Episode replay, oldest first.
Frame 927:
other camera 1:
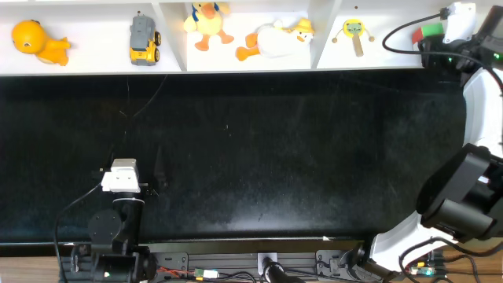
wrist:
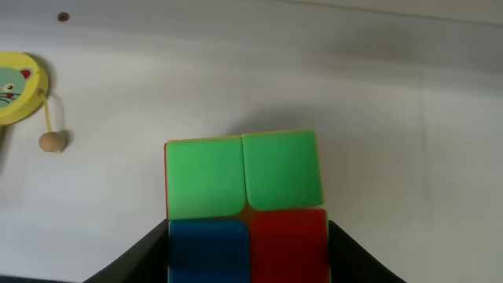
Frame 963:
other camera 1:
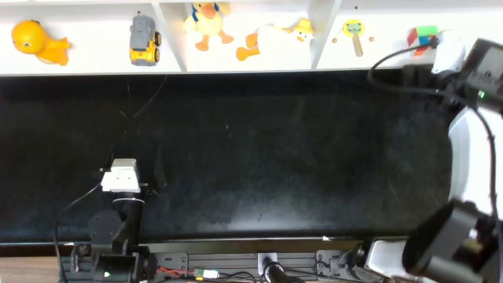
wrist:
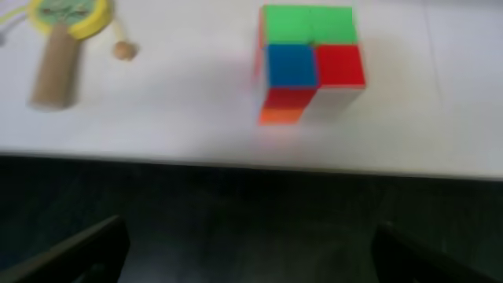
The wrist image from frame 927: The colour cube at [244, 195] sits 3.2 in from the camera.
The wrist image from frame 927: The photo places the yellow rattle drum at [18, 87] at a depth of 6.3 in.
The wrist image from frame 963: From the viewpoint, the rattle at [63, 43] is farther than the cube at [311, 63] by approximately 1.7 in.
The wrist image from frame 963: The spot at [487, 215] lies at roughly 9.7 in from the camera.
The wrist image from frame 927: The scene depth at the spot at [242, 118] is 6.7 in.
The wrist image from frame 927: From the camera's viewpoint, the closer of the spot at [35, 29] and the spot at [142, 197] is the spot at [142, 197].
